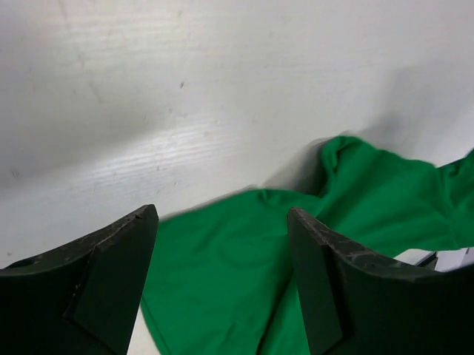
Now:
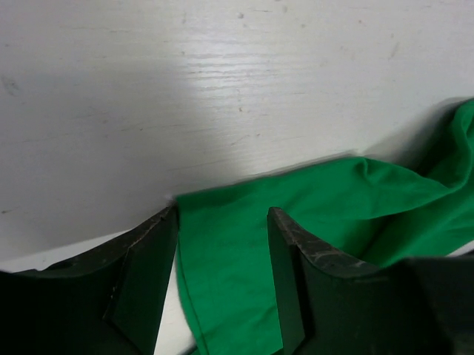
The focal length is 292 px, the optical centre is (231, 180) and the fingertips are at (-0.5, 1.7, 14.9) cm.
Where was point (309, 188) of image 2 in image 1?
[226, 216]
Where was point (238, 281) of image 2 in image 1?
[192, 301]
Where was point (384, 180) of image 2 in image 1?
[280, 202]
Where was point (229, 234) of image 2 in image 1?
[172, 259]
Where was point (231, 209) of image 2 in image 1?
[167, 238]
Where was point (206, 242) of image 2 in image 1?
[155, 267]
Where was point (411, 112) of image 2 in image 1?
[288, 153]
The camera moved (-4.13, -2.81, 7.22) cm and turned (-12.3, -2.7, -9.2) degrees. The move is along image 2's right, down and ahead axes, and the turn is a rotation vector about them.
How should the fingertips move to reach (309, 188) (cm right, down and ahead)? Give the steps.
Same point in image 1: (226, 216)
Lens distortion: small
With the camera's turn undone = (226, 216) rotated by (12.3, 2.7, 9.2) degrees = (239, 153)
Parallax in x = 239 − 309 = -70 px
Pixels from centre = 239 − 231 = 8 px
Depth = (focal length × move right − pixels from centre × move ahead) ÷ parallax = (292 × (-4.13) − 8 × 7.22) ÷ (-70) = (-1205.96 − 57.76) ÷ (-70) = -1263.72 ÷ (-70) = 18.1 cm
Right of the camera = (x − centre x) × depth ÷ focal length = (309 − 231) × 18.1 ÷ 292 = 4.8 cm
Down from the camera = (y − centre y) × depth ÷ focal length = (188 − 180) × 18.1 ÷ 292 = 0.5 cm
Offset = (right, down, depth) − fingertips = (4.8, 0.5, 18.1) − (-0.5, 1.7, 14.9) = (5.3, -1.2, 3.2) cm
Between the fingers? no
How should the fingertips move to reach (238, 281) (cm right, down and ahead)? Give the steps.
Same point in image 1: (192, 301)
Lens distortion: small
With the camera's turn undone = (192, 301) rotated by (12.3, 2.7, 9.2) degrees = (195, 226)
Parallax in y = 226 − 281 = -55 px
Pixels from centre = 226 − 180 = 46 px
Depth = (focal length × move down − pixels from centre × move ahead) ÷ parallax = (292 × (-2.81) − 46 × 7.22) ÷ (-55) = (-820.52 − 332.12) ÷ (-55) = -1152.64 ÷ (-55) = 21.0 cm
Right of the camera = (x − centre x) × depth ÷ focal length = (238 − 231) × 21.0 ÷ 292 = 0.5 cm
Down from the camera = (y − centre y) × depth ÷ focal length = (281 − 180) × 21.0 ÷ 292 = 7.3 cm
Offset = (right, down, depth) − fingertips = (0.5, 7.3, 21.0) − (-0.5, 1.7, 14.9) = (1.0, 5.6, 6.1) cm
Between the fingers? no
